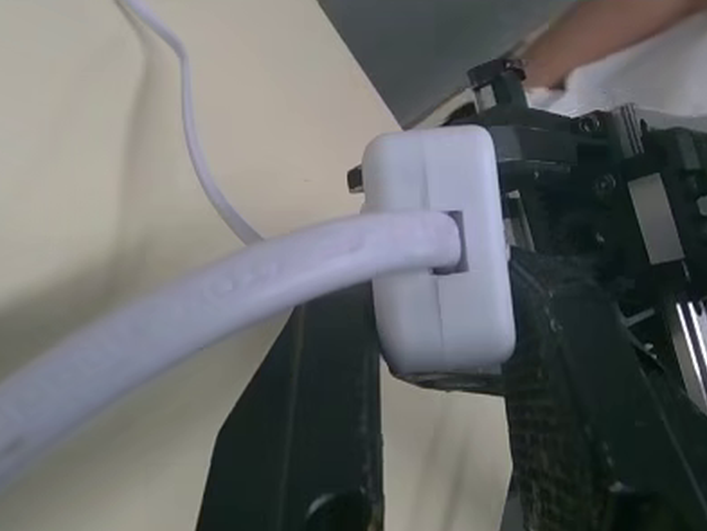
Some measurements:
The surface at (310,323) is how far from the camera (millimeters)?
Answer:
77 mm.
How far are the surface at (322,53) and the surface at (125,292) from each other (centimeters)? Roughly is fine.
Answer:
About 32 cm, straight-line.
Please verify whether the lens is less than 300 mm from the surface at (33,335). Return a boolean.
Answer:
true
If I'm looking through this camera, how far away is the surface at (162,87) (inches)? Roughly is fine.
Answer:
Estimated at 12 in.
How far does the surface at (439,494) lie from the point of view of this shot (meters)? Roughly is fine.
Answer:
That's 0.32 m.
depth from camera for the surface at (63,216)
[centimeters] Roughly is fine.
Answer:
Somewhere near 22 cm.
